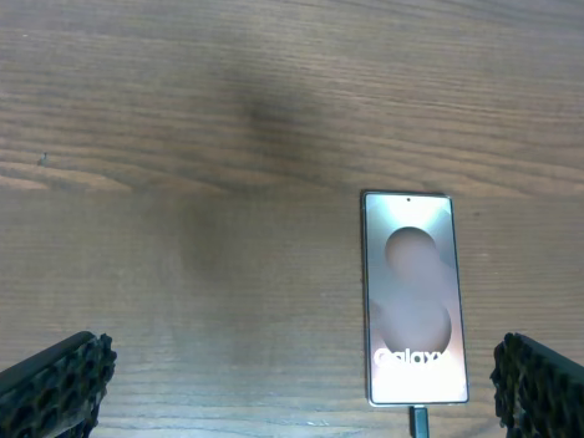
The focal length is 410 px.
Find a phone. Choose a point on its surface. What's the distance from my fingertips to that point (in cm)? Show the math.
Where the fingertips would meet: at (299, 357), depth ≈ 9.5 cm
Phone: at (412, 288), depth ≈ 31.8 cm
Ahead = object depth - fingertip depth = 31.8 - 9.5 = 22.3 cm
Right of the fingertips ≈ 8.7 cm
Down from the fingertips ≈ 2.4 cm
Total distance = √(ahead² + right² + down²) = √(22.3² + 8.7² + 2.4²) = 24.1 cm
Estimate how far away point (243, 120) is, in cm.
34.5
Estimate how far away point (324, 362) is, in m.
0.299
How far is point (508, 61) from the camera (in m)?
0.408
